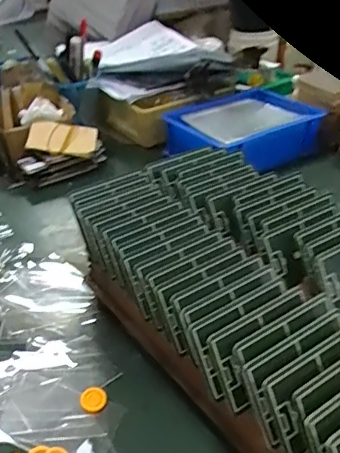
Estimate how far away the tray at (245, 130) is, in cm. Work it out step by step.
Endpoints: (163, 117), (319, 146)
Real size ≈ 23.6 cm
Size in the image = √((319 - 163)² + (146 - 117)²) = 159 px
Focal length ≈ 480 px
Depth = focal length · real size / size in the image = 480 · 23.6 / 159 = 71.2 cm
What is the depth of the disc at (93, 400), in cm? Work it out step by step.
Endpoints: (79, 400), (107, 400)
Real size ≈ 2.3 cm
Size in the image = 107 - 79 = 28 px
Depth = focal length · real size / size in the image = 480 · 2.3 / 28 = 39.4 cm
